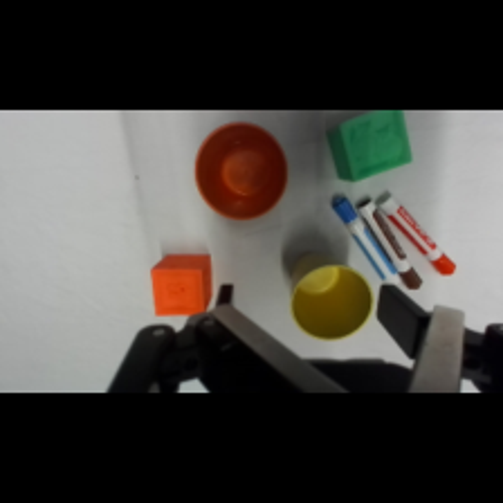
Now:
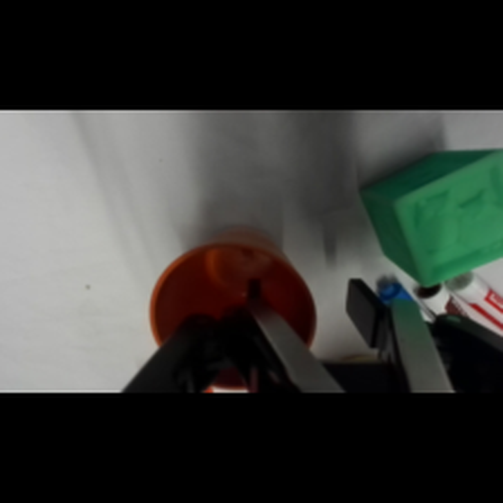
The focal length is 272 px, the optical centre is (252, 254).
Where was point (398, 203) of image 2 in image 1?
[341, 125]
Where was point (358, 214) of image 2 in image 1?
[323, 147]
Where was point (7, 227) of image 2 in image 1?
[88, 125]
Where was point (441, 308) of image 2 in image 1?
[370, 215]
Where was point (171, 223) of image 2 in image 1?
[201, 137]
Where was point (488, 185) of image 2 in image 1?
[391, 121]
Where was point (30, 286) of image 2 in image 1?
[94, 171]
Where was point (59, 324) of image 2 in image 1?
[109, 203]
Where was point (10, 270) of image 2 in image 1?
[82, 157]
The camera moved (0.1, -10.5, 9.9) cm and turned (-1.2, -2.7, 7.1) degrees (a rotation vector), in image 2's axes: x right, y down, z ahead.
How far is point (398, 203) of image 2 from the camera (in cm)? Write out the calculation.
Match in image 1: (341, 125)
Lens distortion: small
With the camera's turn undone = (341, 125) rotated by (1.2, 2.7, -7.1) degrees = (339, 105)
Parallax in y = 105 − 203 = -98 px
Pixels from centre = 105 − 254 = -149 px
Depth = (focal length × move down − pixels from centre × move ahead) / parallax = (272 × (-10.5) − (-149) × 9.9) / (-98) = (-2856 − (-1475.1)) / (-98) = -1380.9 / (-98) = 14.1 cm
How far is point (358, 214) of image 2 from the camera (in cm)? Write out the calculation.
Match in image 1: (323, 147)
Lens distortion: small
With the camera's turn undone = (323, 147) rotated by (1.2, 2.7, -7.1) degrees = (323, 130)
Parallax in y = 130 − 214 = -84 px
Pixels from centre = 130 − 254 = -124 px
Depth = (focal length × move down − pixels from centre × move ahead) / parallax = (272 × (-10.5) − (-124) × 9.9) / (-84) = (-2856 − (-1227.6)) / (-84) = -1628.4 / (-84) = 19.4 cm
